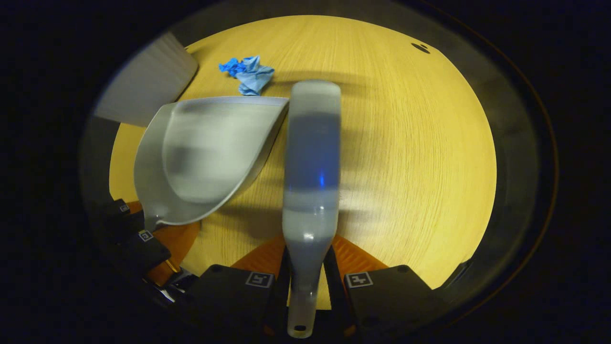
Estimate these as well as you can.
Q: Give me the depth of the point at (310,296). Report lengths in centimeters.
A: 10.4 centimeters
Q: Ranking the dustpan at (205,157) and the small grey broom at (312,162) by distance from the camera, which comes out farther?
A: the dustpan
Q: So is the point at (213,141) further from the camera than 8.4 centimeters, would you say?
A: yes
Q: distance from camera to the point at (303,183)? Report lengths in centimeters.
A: 8.2 centimeters
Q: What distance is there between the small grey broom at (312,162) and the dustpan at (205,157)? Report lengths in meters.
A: 0.166 meters
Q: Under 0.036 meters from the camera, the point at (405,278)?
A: no
